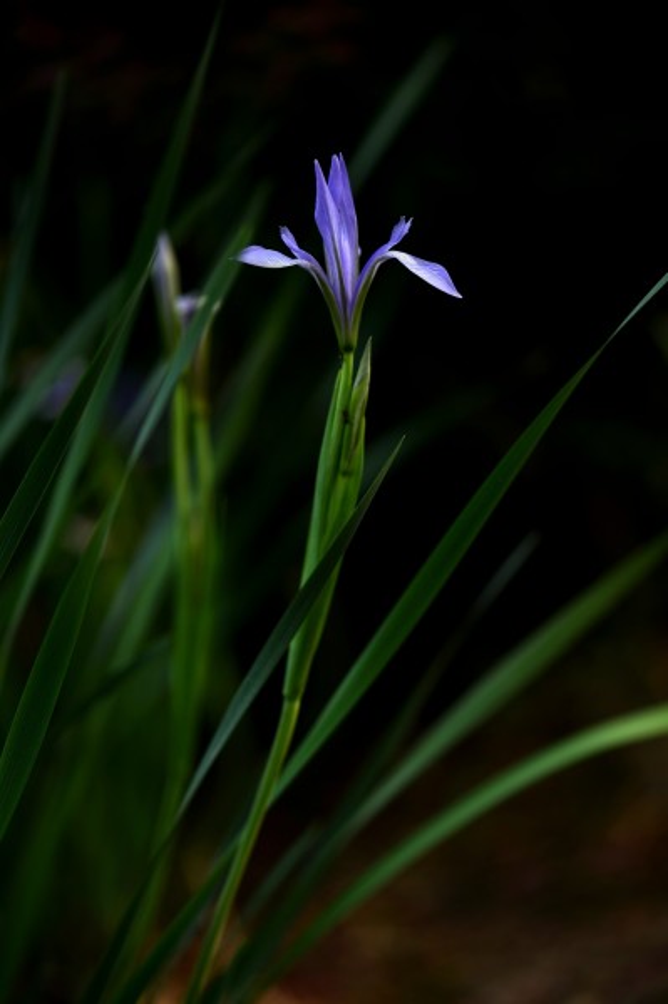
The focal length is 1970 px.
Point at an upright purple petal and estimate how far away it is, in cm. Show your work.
Location: (345, 221)
Endpoints: (339, 156), (349, 297)
Apparent span = √((349 − 339)² + (297 − 156)²) = 141 px
True span ≈ 4.1 cm
Distance from the camera = focal length × true span / apparent span = 1970 × 4.1 / 141 = 57.3 cm
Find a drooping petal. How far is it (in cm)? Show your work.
Location: (407, 261)
Endpoints: (374, 253), (461, 295)
Apparent span = √((461 − 374)² + (295 − 253)²) = 97 px
True span ≈ 2.7 cm
Distance from the camera = focal length × true span / apparent span = 1970 × 2.7 / 97 = 54.8 cm
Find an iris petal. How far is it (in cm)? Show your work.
Location: (427, 271)
Endpoints: (389, 251), (461, 295)
Apparent span = √((461 − 389)² + (295 − 251)²) = 84 px
True span ≈ 2.4 cm
Distance from the camera = focal length × true span / apparent span = 1970 × 2.4 / 84 = 56.3 cm
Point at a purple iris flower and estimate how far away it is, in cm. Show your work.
Location: (345, 255)
Endpoints: (282, 226), (459, 295)
Apparent span = √((459 − 282)² + (295 − 226)²) = 190 px
True span ≈ 5.5 cm
Distance from the camera = focal length × true span / apparent span = 1970 × 5.5 / 190 = 57.0 cm
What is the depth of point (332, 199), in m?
0.569
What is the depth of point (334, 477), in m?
0.586
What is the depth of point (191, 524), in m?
0.761
